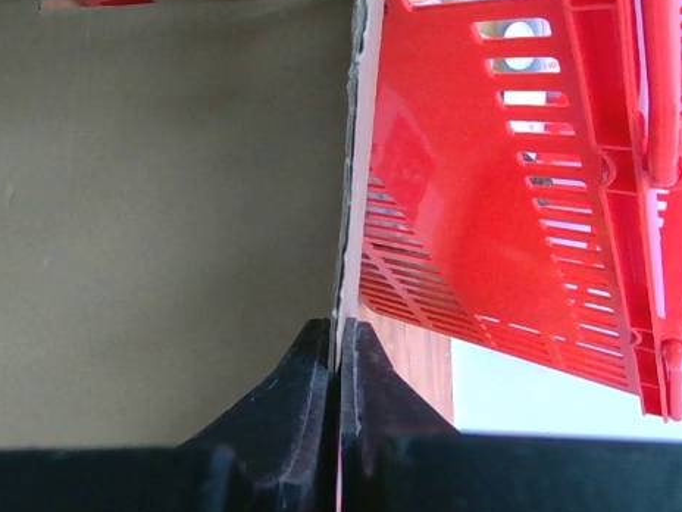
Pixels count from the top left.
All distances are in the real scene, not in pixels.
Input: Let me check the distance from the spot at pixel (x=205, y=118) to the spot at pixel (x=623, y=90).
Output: Approximately 126 mm
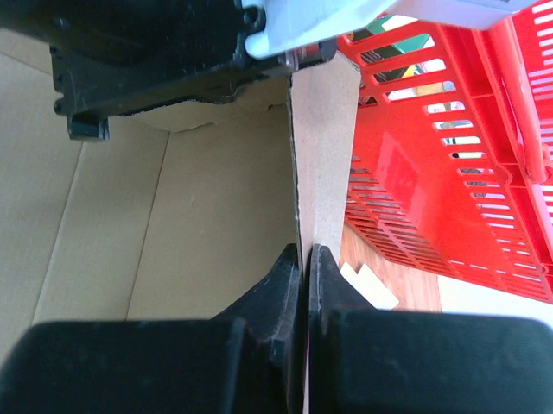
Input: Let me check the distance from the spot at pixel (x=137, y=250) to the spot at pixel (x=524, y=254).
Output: Approximately 306 mm
